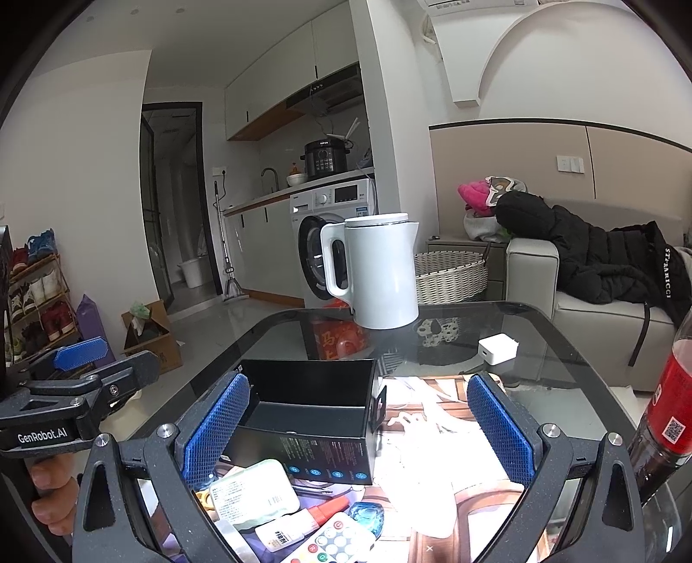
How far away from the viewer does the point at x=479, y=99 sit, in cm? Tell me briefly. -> About 115.5 centimeters from the camera.
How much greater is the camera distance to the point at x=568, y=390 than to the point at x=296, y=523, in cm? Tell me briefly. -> About 11.0 centimeters.
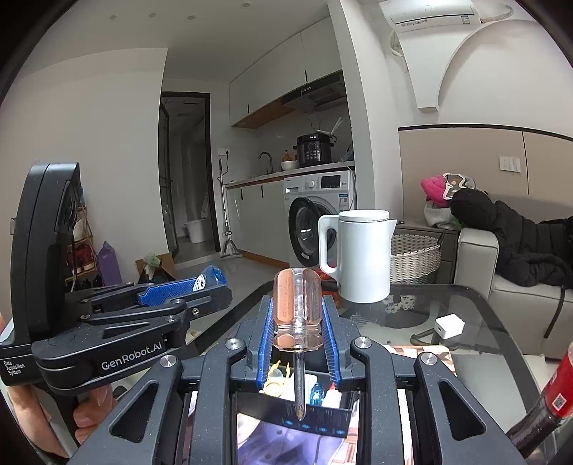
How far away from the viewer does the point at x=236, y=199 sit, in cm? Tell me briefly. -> About 240.3 centimeters from the camera.
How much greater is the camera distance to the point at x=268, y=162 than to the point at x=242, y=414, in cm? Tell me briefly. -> About 235.0 centimeters.
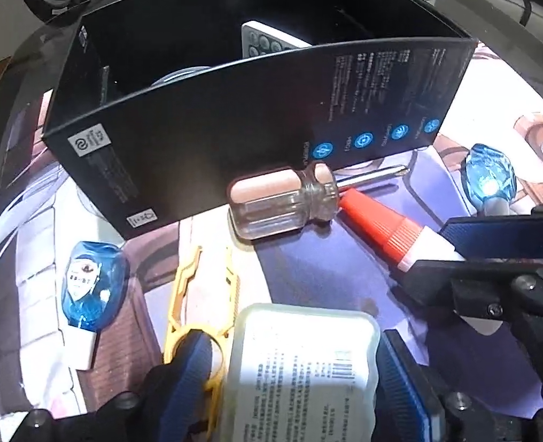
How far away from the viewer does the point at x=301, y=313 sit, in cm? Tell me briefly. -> About 10.9 centimeters from the camera.
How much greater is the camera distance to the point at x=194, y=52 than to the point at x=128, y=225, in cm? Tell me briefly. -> About 5.0 centimeters.
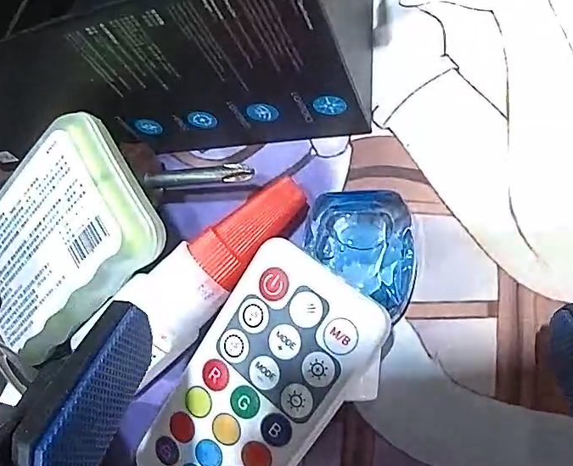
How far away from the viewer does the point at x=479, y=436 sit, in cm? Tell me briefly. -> About 11.9 centimeters from the camera.
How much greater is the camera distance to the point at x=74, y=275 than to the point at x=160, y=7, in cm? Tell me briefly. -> About 2.9 centimeters.
